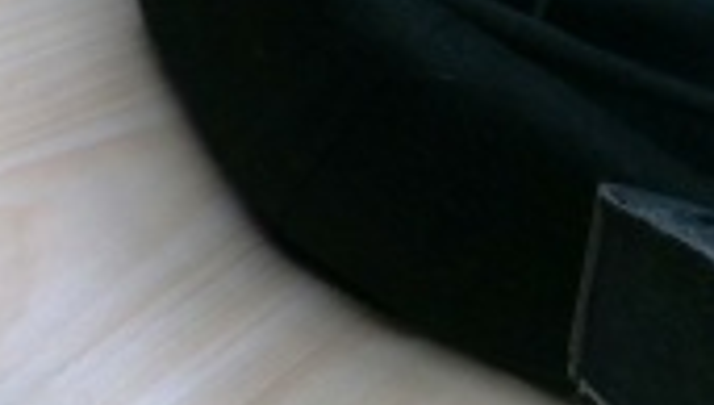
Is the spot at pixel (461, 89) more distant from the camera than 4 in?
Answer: yes
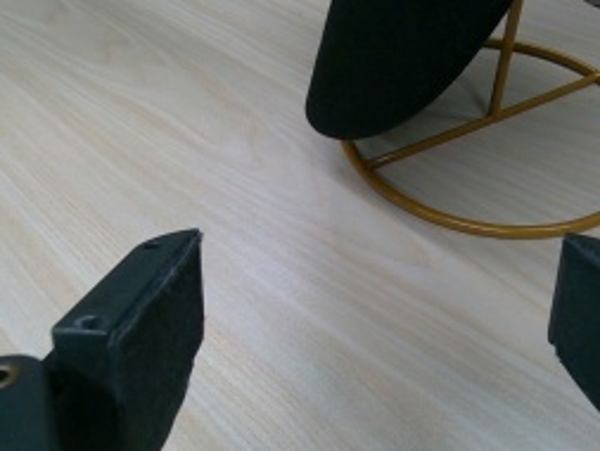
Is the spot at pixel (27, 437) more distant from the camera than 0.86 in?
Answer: yes
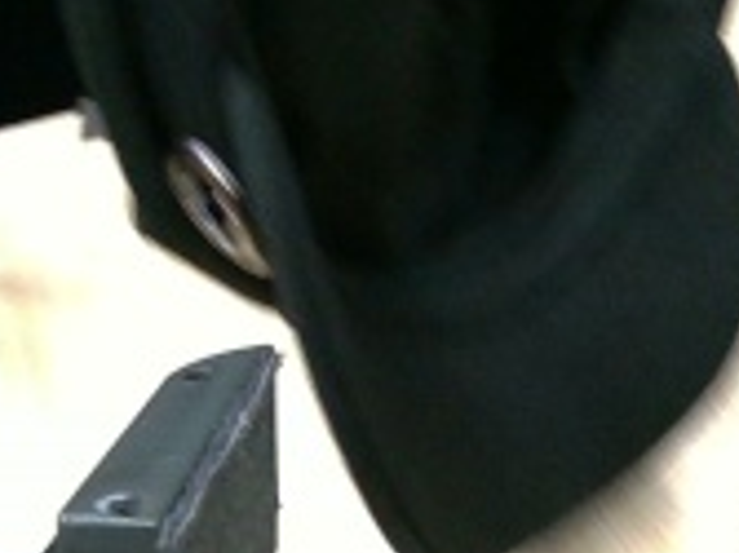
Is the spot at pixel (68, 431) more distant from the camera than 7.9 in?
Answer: yes
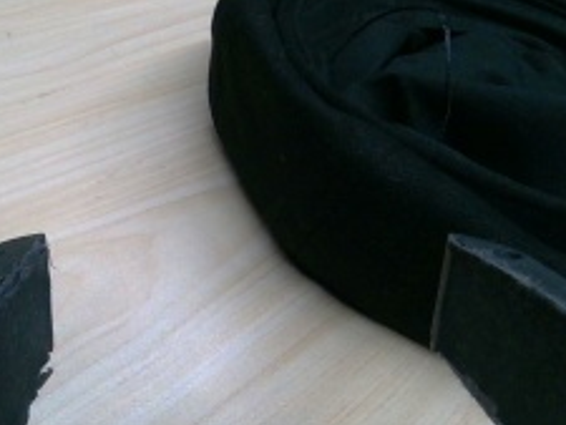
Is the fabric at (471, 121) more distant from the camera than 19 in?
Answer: no
